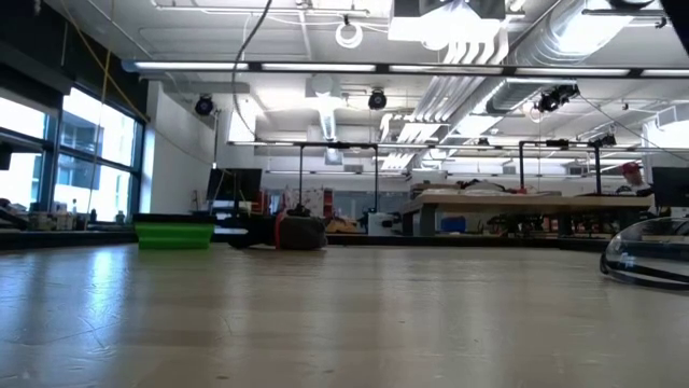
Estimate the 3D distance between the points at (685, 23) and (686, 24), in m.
0.002
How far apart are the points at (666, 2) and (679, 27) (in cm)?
3.1
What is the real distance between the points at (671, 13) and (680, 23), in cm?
1.5
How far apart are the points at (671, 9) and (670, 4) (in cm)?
0.5
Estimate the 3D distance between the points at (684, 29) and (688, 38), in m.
0.011
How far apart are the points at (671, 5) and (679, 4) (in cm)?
0.8
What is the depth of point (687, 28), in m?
0.382
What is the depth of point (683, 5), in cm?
37.7
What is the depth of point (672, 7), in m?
0.386
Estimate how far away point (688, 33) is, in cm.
38.3
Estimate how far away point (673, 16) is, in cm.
38.9
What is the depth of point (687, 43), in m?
0.388
